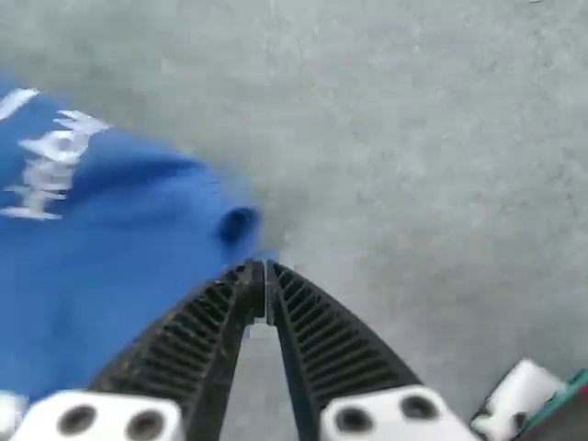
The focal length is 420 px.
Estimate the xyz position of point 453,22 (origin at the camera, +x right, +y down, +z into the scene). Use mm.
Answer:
(85, -99, 216)

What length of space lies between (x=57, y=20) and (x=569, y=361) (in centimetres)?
32.0

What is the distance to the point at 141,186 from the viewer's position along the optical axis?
0.632 ft

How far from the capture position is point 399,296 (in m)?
0.222

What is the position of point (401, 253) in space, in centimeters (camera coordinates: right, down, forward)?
(6.0, 2.0, 22.0)

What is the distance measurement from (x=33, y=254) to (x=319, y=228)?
0.452 ft

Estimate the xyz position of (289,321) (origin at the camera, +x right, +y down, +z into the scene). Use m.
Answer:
(0.000, 0.027, 0.106)

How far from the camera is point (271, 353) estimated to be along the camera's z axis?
21.8cm

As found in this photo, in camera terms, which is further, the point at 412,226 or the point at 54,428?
the point at 412,226

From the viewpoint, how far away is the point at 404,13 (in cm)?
21.4

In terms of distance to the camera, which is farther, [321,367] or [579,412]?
[579,412]

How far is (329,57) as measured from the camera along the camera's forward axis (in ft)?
0.697

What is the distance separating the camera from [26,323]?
20.1 centimetres

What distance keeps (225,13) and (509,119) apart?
156 millimetres

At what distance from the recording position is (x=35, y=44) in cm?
20.2

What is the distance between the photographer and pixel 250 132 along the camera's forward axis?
0.693ft

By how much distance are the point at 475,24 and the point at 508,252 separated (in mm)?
121

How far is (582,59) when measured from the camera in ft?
0.726

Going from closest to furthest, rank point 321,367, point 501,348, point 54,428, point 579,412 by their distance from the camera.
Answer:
point 54,428 → point 321,367 → point 579,412 → point 501,348

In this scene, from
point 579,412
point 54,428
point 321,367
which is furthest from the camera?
point 579,412

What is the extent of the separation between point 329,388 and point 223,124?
0.507 ft

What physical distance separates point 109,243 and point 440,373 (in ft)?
0.602

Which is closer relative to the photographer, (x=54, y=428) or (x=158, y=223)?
(x=54, y=428)
